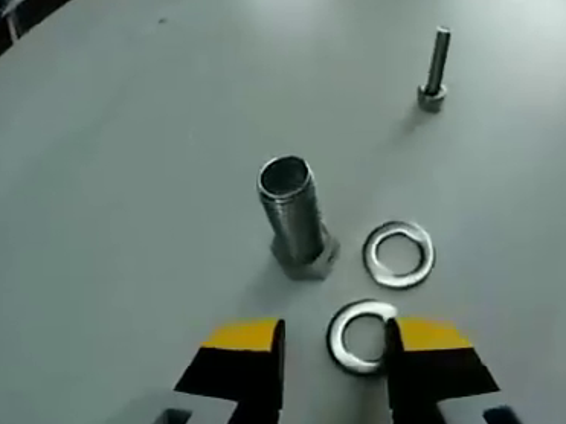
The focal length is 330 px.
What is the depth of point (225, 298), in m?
0.145
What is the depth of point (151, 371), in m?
0.121
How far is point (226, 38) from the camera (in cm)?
28.4
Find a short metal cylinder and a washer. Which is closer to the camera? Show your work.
Short metal cylinder: pixel (287, 192), depth ~ 10.7 cm
Washer: pixel (382, 276), depth ~ 14.8 cm
Comparison: 10.7 < 14.8
Answer: short metal cylinder
